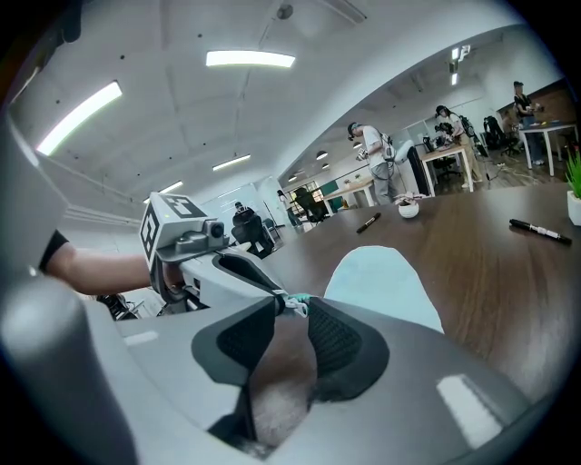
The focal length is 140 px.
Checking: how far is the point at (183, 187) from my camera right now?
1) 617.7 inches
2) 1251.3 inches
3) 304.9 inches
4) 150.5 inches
4
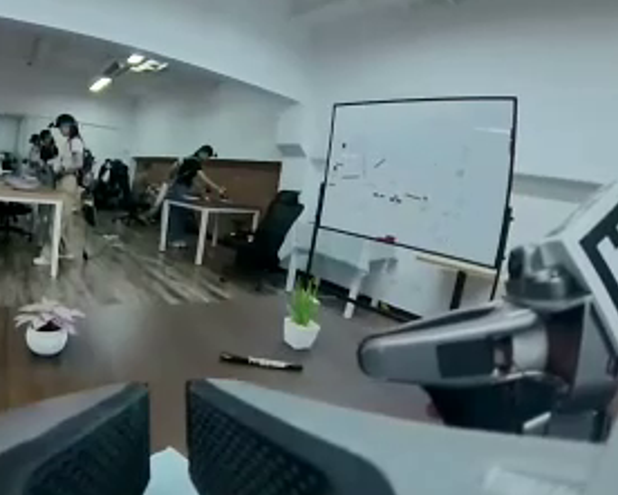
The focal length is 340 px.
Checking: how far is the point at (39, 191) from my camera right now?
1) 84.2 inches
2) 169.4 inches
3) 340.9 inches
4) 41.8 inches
1
